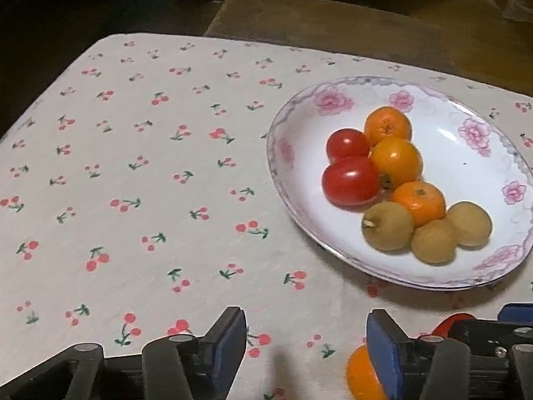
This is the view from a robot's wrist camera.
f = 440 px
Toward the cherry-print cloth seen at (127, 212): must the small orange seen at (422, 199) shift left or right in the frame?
left
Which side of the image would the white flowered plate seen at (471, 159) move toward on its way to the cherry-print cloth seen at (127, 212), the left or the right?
left
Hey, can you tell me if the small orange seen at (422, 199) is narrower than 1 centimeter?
no
